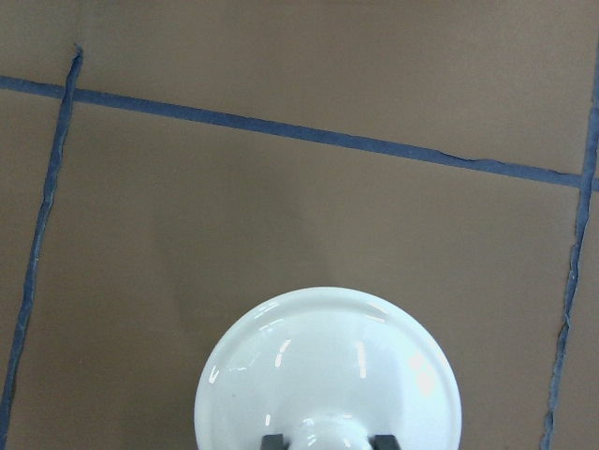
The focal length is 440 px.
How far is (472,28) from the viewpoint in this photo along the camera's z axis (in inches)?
11.70

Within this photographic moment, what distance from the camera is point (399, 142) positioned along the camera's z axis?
29.8 cm

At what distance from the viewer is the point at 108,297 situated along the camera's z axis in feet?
0.997

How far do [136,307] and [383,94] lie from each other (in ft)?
0.739

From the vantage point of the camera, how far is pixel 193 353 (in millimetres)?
301

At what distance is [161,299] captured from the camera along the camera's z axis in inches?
11.91

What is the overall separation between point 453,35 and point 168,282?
0.852ft

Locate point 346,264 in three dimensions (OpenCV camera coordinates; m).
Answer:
(0.032, 0.025, 0.298)

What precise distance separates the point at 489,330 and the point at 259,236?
6.64 inches

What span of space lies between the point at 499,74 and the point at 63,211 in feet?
1.037

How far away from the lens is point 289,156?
30.0 centimetres

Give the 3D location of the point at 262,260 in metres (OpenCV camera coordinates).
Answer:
(-0.026, 0.022, 0.300)

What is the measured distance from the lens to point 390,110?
0.298 meters

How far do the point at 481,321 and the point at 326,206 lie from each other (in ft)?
0.428

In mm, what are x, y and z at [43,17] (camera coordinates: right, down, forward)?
(-182, -149, 308)

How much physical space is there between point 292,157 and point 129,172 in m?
0.114

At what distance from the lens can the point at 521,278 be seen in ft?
0.966

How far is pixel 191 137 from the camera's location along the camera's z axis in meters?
0.303
